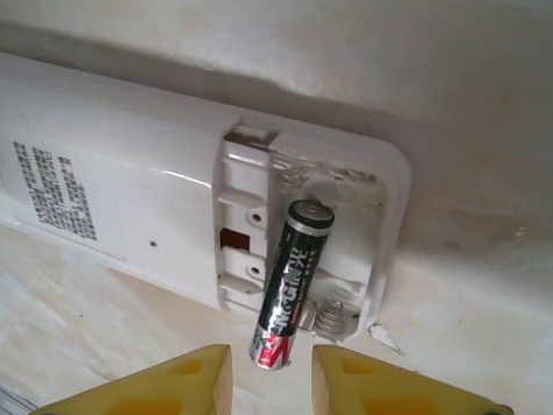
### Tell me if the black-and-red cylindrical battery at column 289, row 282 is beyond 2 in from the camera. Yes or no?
yes

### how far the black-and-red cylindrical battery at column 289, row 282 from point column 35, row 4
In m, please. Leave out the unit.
0.09

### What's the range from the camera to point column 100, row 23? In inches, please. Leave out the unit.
4

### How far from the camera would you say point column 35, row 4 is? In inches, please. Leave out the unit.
4

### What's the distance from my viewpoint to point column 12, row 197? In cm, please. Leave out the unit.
12

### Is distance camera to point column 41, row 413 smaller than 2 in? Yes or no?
no

